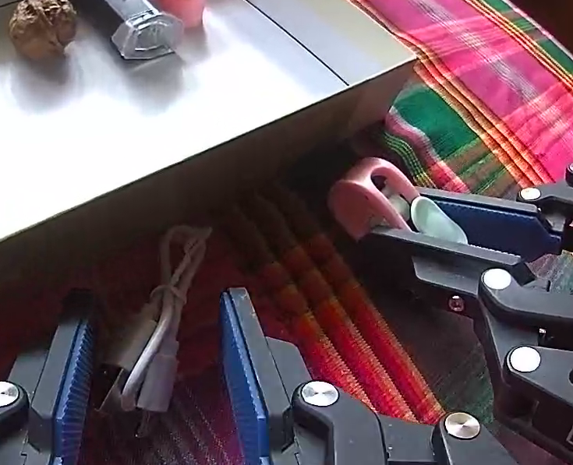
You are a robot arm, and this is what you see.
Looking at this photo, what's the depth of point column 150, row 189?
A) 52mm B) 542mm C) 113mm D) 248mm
C) 113mm
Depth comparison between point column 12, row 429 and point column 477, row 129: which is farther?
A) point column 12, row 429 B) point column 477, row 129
B) point column 477, row 129
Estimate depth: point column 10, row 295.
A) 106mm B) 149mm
A) 106mm
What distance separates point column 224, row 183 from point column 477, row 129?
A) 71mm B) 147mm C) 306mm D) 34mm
B) 147mm
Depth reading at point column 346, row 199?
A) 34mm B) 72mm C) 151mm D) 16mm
C) 151mm
